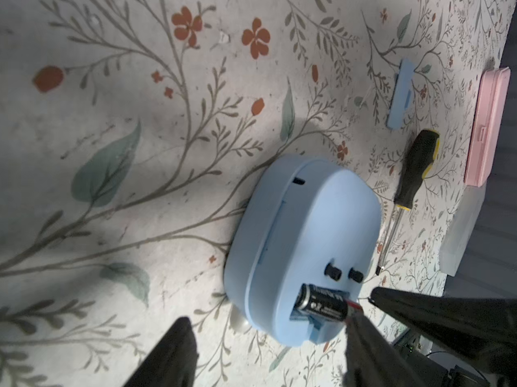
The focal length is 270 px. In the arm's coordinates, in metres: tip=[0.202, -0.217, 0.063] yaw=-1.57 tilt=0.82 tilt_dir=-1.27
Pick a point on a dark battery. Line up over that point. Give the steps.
Dark battery: pixel (318, 301)
Going straight down, the gripper lands at: (195, 272)
Gap right in the image ~ 0.043 m
Gap up in the image ~ -0.017 m
Image right, in the arm's axes = (cos(yaw), sin(yaw)) = (cos(-1.57), sin(-1.57)) = (0.001, -1.000)
Image up, in the arm's axes = (-sin(yaw), cos(yaw)) = (1.000, 0.001)
Move = gap right * image right + gap up * image up = 0.043 * (0.001, -1.000) + (-0.017) * (1.000, 0.001) = (-0.017, -0.043) m
New position = tip + move = (0.202, -0.217) + (-0.017, -0.043) = (0.185, -0.260) m
Length of the move = sqrt((-0.017)**2 + (-0.043)**2) = 0.046 m
Lined up already (within 0.02 m)? 0.046 >= 0.02, so no
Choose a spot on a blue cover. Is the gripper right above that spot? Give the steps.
Blue cover: pixel (310, 225)
Going straight down, the gripper lands at: (195, 272)
Gap right in the image ~ 0.036 m
Gap up in the image ~ 0.023 m
Image right, in the arm's axes = (cos(yaw), sin(yaw)) = (cos(-1.57), sin(-1.57)) = (0.001, -1.000)
Image up, in the arm's axes = (-sin(yaw), cos(yaw)) = (1.000, 0.001)
Move = gap right * image right + gap up * image up = 0.036 * (0.001, -1.000) + 0.023 * (1.000, 0.001) = (0.023, -0.036) m
New position = tip + move = (0.202, -0.217) + (0.023, -0.036) = (0.225, -0.253) m
Length of the move = sqrt(0.023**2 + (-0.036)**2) = 0.043 m
Lined up (within 0.02 m)? 0.043 >= 0.02, so no
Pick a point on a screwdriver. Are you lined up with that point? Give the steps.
Screwdriver: pixel (421, 156)
Going straight down, the gripper lands at: (195, 272)
Gap right in the image ~ 0.243 m
Gap up in the image ~ 0.021 m
Image right, in the arm's axes = (cos(yaw), sin(yaw)) = (cos(-1.57), sin(-1.57)) = (0.001, -1.000)
Image up, in the arm's axes = (-sin(yaw), cos(yaw)) = (1.000, 0.001)
Move = gap right * image right + gap up * image up = 0.243 * (0.001, -1.000) + 0.021 * (1.000, 0.001) = (0.021, -0.243) m
New position = tip + move = (0.202, -0.217) + (0.021, -0.243) = (0.223, -0.460) m
Length of the move = sqrt(0.021**2 + (-0.243)**2) = 0.244 m
Lined up (within 0.02 m)? 0.244 >= 0.02, so no
